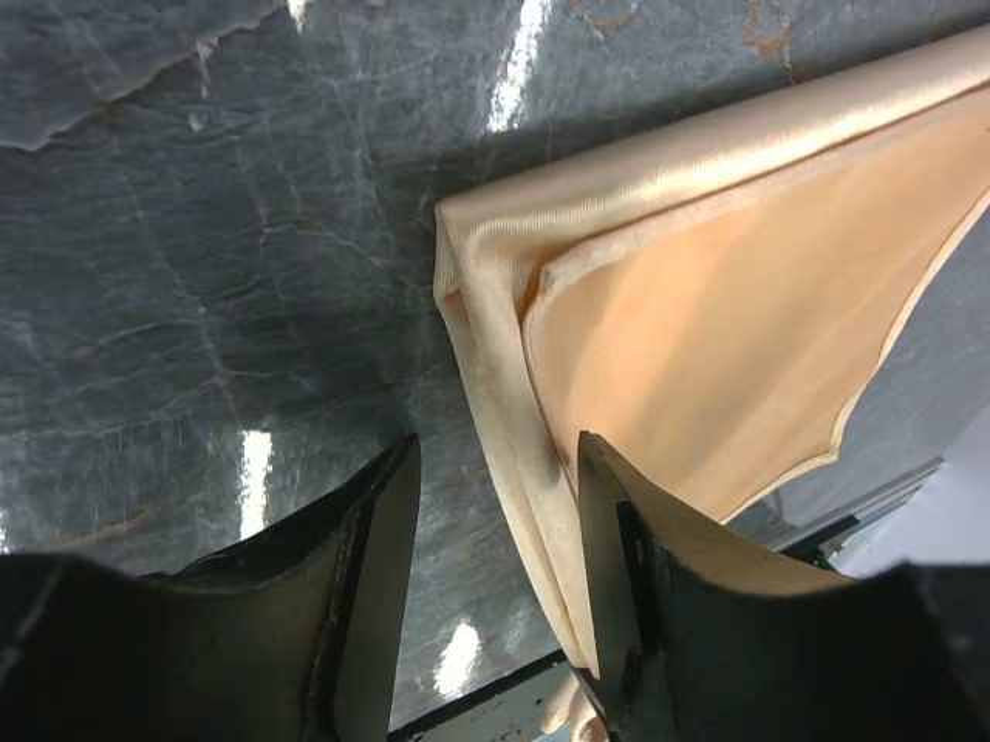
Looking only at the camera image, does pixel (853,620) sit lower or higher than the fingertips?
lower
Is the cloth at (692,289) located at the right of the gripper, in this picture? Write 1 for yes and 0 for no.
1
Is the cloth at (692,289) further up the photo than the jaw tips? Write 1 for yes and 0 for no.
1
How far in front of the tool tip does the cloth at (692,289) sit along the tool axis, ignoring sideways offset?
approximately 4.2 cm
